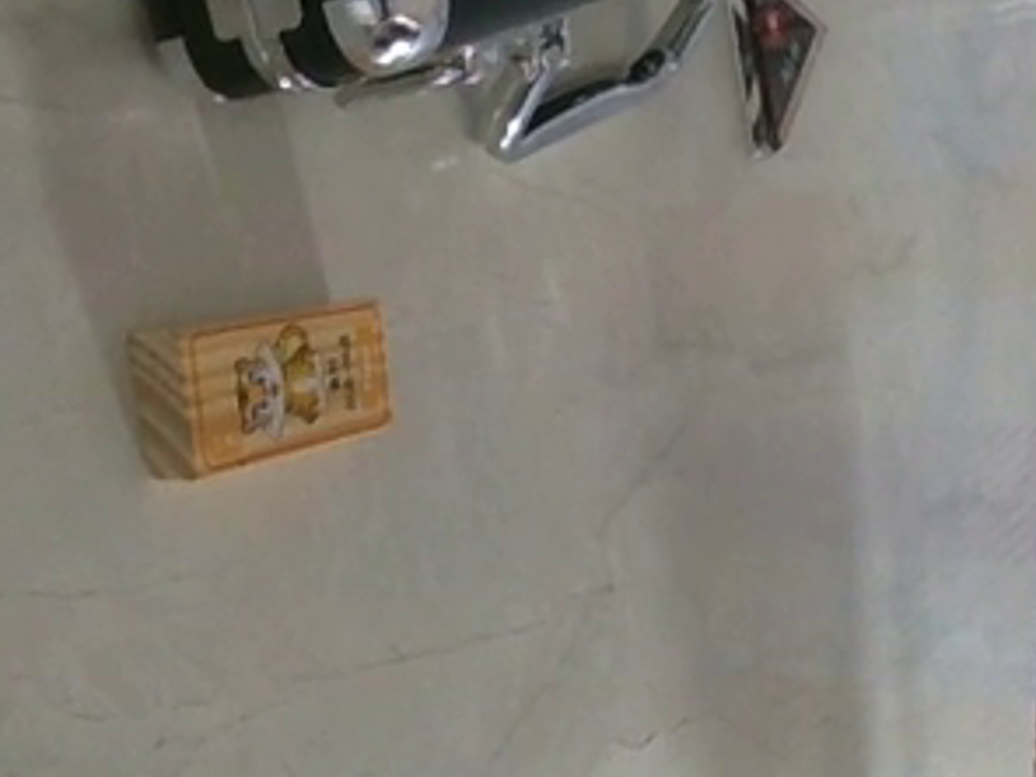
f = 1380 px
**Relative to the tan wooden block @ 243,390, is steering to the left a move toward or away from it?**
toward

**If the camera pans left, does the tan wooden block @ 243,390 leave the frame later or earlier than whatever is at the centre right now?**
later

